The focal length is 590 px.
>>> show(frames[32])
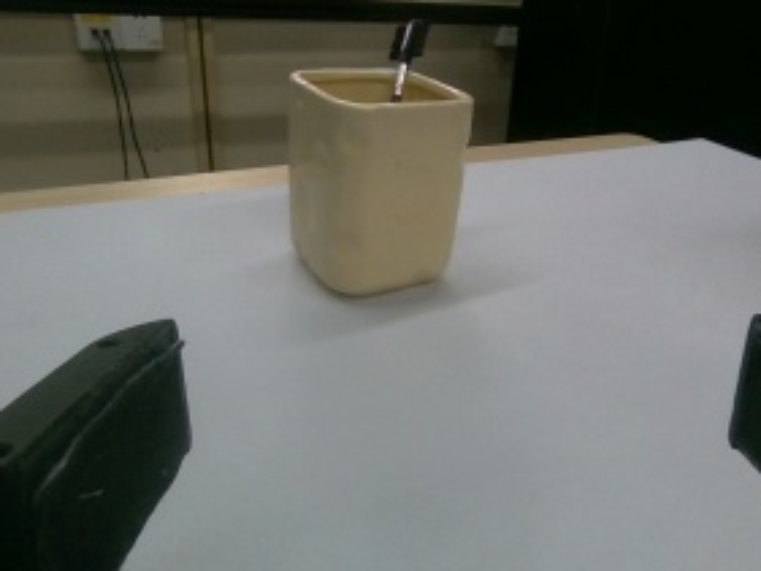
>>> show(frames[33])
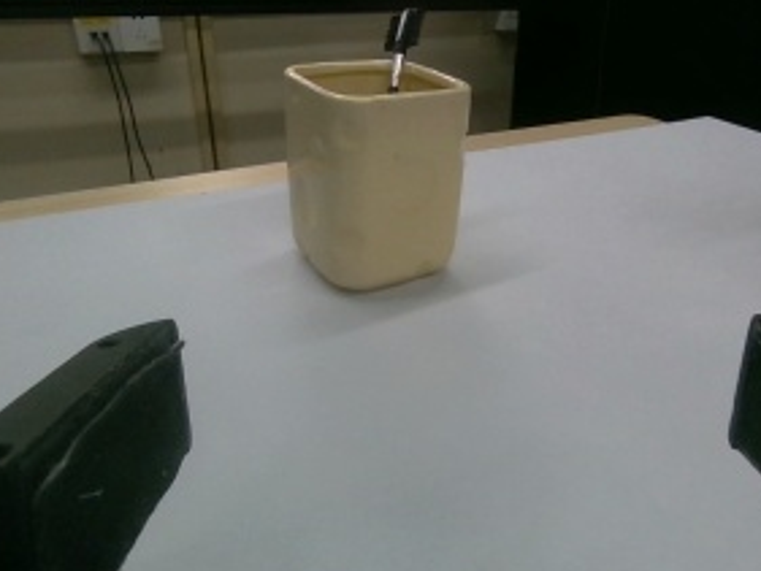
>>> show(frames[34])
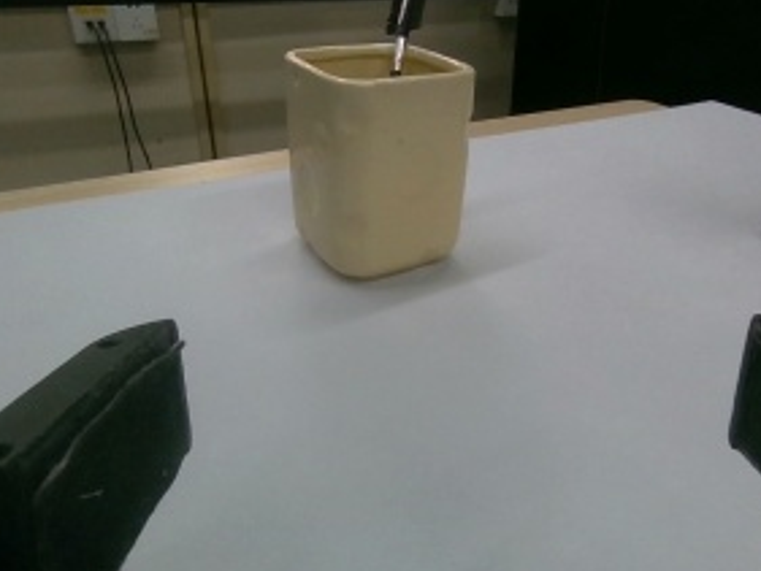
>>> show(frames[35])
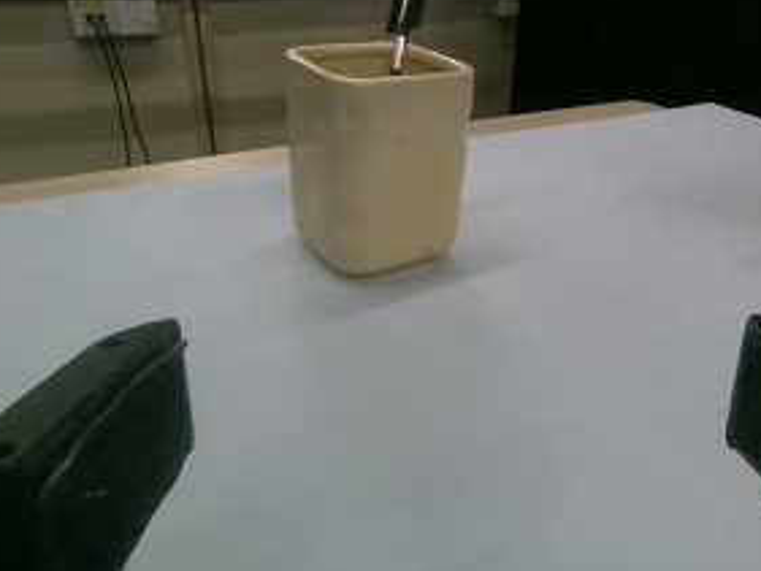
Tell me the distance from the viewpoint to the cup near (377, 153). Roughly 285 mm.
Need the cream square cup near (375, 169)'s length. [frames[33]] Roughly 136 mm.
